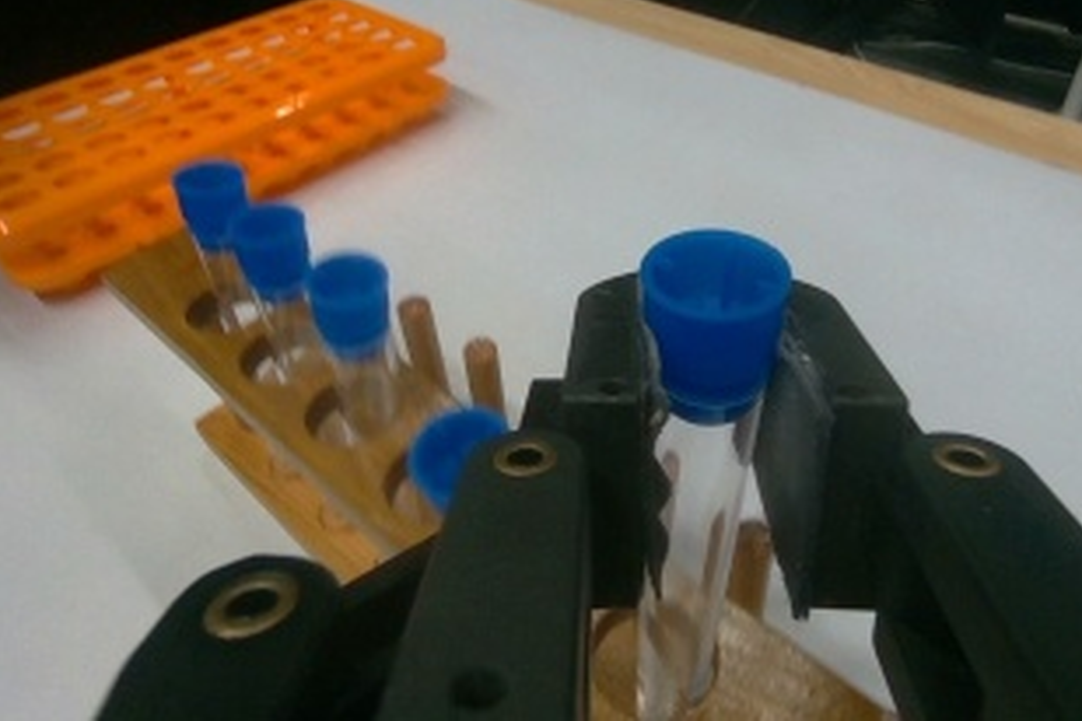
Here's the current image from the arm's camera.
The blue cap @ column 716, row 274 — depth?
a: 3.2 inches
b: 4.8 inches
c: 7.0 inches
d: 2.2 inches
a: 3.2 inches
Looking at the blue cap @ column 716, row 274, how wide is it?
0.5 inches
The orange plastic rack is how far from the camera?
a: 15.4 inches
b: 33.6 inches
a: 15.4 inches
